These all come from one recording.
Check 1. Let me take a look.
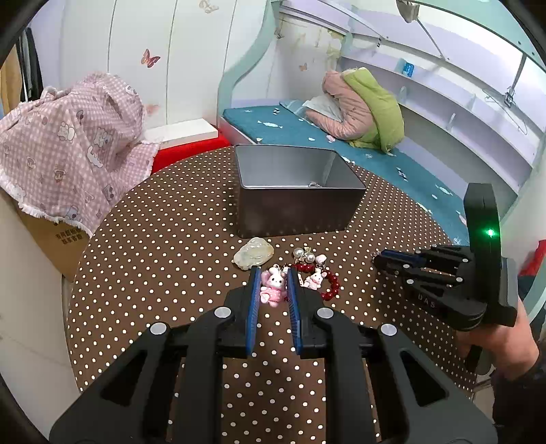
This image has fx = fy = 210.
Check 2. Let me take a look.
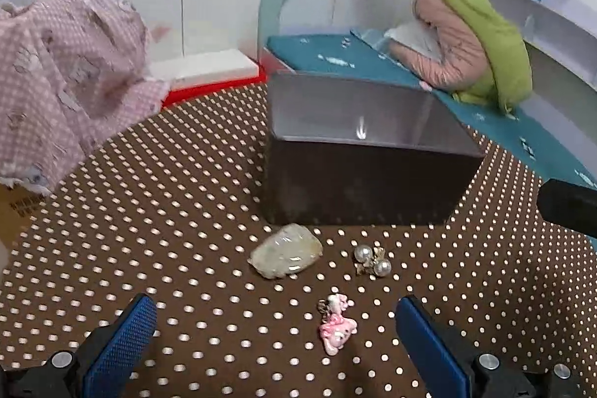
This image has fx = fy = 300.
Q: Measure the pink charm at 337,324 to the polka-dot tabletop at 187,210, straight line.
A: 4.9 inches
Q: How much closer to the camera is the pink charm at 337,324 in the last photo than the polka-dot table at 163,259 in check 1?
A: 1.7 inches
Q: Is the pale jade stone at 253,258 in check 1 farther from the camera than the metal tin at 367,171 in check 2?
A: yes
